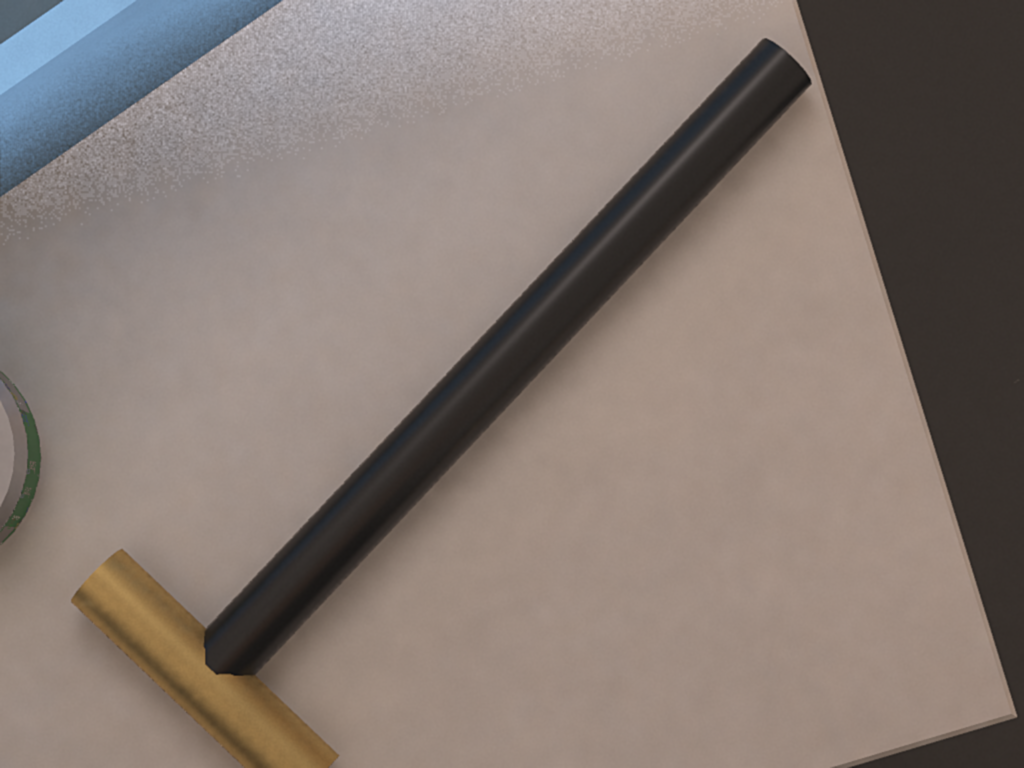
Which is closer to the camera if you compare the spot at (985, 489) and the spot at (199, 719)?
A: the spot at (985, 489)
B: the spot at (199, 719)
B
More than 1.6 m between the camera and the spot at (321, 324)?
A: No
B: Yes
A
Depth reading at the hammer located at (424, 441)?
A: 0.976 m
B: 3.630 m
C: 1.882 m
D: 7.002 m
A
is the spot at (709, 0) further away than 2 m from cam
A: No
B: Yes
A
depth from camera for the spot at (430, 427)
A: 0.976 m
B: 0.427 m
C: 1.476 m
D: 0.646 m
A
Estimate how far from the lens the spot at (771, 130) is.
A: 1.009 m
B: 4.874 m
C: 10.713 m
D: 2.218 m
A
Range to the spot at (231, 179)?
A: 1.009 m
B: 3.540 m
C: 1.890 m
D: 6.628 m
A
